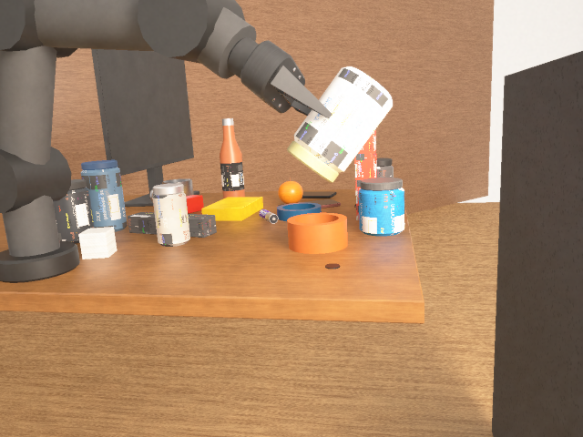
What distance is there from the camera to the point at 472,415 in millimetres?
1606

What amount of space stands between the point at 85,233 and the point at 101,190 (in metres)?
0.204

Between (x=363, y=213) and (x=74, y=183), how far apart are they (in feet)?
1.865

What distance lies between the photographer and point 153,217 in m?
0.968

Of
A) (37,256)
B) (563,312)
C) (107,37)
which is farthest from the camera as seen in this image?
(563,312)

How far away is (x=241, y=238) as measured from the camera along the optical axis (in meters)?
0.903

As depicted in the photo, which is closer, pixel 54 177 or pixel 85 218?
pixel 54 177

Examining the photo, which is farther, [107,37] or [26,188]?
[26,188]

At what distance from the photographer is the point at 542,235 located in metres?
0.991

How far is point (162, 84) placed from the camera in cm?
144.1

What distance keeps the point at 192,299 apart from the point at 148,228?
0.414 m

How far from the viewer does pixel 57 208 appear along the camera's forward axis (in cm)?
91.2

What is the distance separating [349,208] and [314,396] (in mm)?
946

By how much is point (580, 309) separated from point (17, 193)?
920mm

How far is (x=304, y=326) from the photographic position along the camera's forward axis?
2375 mm

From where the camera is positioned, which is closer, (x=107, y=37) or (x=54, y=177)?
(x=107, y=37)

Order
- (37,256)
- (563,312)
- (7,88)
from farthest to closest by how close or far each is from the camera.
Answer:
(563,312), (37,256), (7,88)

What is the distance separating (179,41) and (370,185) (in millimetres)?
431

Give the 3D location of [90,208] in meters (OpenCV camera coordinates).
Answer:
(-0.413, -0.020, 0.958)

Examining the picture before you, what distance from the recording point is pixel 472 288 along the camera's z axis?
2753 millimetres

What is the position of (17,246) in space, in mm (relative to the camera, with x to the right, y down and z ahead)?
(-422, 43, 719)

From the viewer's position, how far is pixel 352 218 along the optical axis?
3.360 feet

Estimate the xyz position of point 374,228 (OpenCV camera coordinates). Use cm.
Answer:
(15.2, 1.7, 85.1)
